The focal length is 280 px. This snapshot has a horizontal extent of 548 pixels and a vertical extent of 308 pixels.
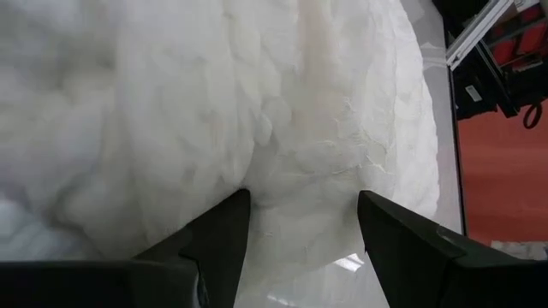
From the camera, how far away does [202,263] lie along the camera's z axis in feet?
0.198

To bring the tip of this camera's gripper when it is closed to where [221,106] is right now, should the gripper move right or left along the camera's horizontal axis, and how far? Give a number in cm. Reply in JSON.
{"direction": "left", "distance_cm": 3.2}

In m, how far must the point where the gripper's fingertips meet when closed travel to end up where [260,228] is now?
0.020

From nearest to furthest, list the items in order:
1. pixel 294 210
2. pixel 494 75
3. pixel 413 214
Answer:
1. pixel 413 214
2. pixel 294 210
3. pixel 494 75

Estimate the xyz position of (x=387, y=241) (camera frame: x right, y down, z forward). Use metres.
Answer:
(0.033, 0.025, 0.081)

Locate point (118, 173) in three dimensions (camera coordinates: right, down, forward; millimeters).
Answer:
(-52, 5, 91)

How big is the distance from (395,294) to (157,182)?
83 millimetres

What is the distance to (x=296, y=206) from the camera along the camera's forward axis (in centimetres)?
12.1

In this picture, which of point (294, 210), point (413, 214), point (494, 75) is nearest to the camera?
point (413, 214)

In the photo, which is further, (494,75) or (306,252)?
(494,75)

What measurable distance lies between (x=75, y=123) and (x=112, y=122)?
0.033ft

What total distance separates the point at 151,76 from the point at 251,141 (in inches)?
1.73

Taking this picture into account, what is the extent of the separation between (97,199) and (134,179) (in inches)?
0.49

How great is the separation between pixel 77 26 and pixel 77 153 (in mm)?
43

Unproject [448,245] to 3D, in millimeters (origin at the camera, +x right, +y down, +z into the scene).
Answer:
(40, 20, 64)

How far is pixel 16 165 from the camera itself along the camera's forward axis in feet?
0.251

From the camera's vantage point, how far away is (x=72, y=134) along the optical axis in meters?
0.086

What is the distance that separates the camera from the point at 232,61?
4.48 inches

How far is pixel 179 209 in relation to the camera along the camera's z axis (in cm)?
9.8

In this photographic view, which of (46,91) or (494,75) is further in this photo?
(494,75)

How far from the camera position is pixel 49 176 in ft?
0.266

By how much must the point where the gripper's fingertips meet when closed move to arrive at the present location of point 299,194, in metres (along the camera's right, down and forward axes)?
(0.000, -0.003, 0.011)

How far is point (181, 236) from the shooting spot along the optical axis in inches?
2.71

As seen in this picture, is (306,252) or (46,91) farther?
(306,252)

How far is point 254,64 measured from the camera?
11.8cm

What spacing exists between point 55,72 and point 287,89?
8.4 cm

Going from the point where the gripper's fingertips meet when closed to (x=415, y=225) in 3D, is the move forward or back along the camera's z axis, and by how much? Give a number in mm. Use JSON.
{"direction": "back", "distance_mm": 35}
